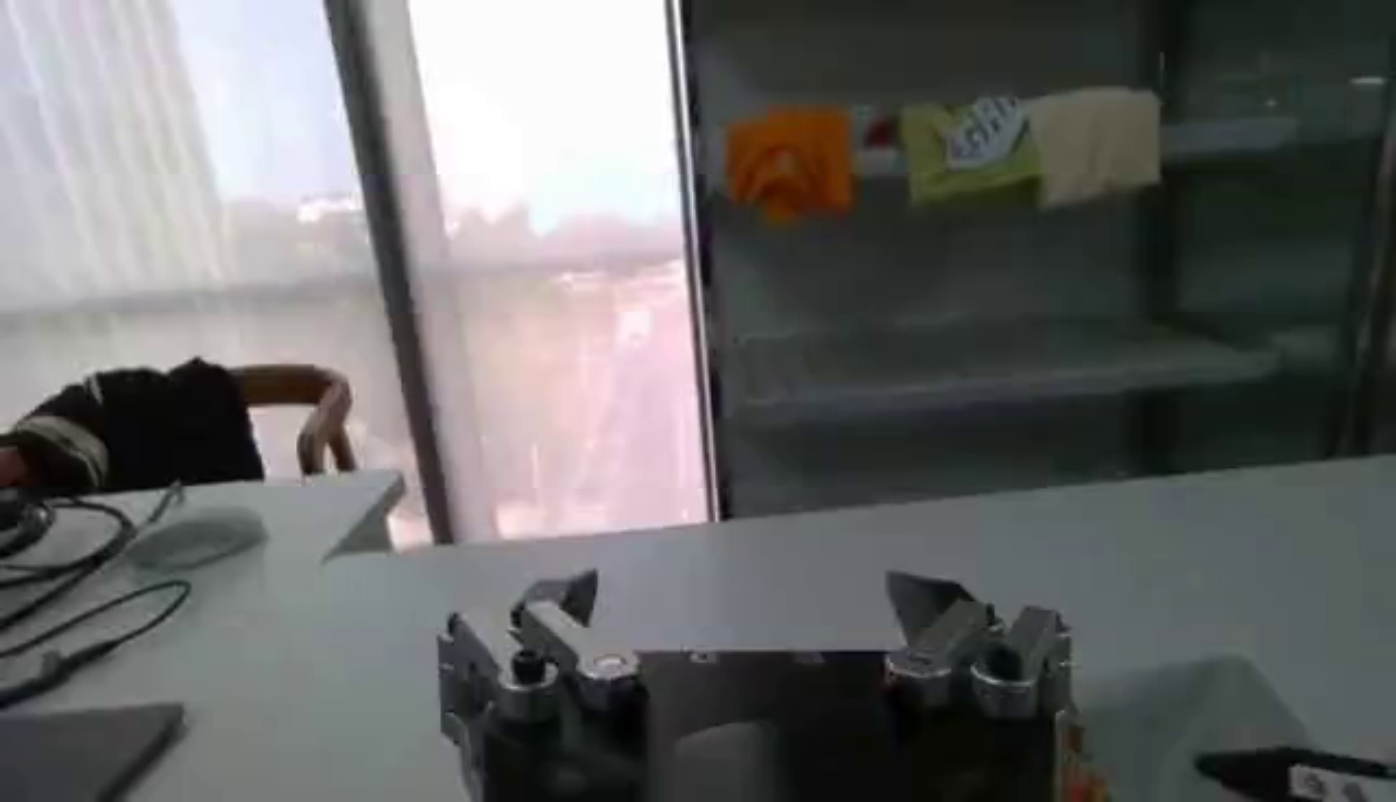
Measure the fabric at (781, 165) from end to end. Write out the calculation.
True span ≈ 18.1 cm
Endpoints: (727, 165), (851, 165)
Span in the image = 851 − 727 = 124 px
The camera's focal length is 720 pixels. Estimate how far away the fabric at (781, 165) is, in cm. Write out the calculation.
Distance = focal length × true span ÷ span in the image = 720 × 18.1 ÷ 124 = 105.1 cm
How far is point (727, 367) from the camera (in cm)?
135.6
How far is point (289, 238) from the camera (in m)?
1.692
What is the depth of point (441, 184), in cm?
162.7
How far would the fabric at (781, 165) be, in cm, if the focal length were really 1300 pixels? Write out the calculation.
Distance = focal length × true span ÷ span in the image = 1300 × 18.1 ÷ 124 = 189.8 cm
